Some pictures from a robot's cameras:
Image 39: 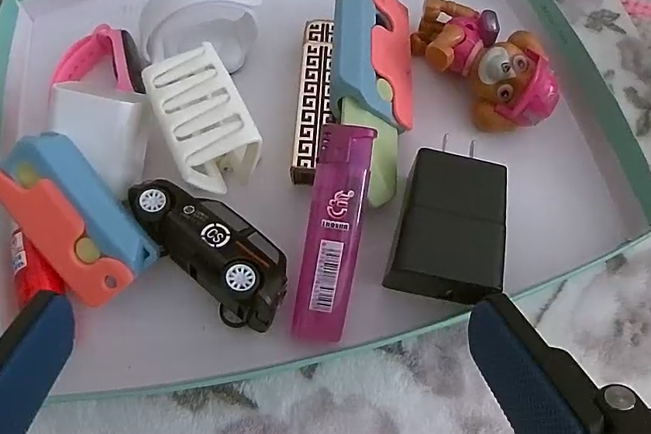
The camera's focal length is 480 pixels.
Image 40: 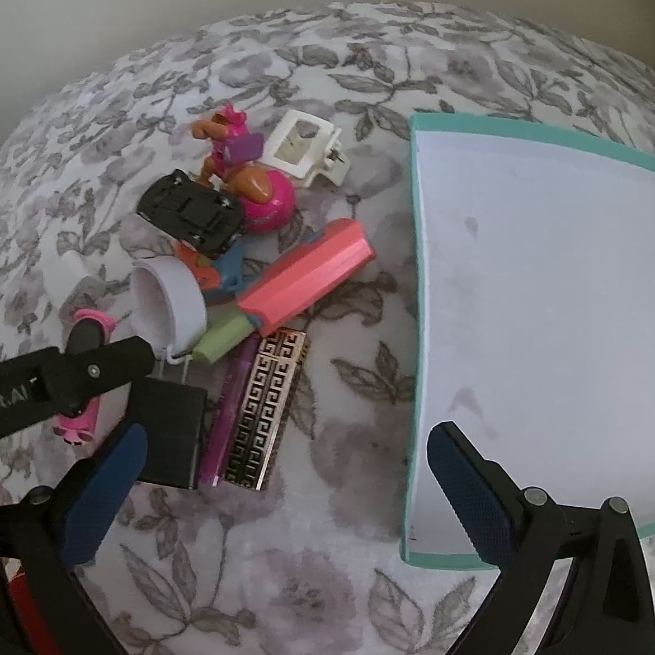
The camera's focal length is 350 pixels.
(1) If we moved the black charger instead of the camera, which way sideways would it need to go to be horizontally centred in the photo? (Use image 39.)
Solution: Left.
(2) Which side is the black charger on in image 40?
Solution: Left.
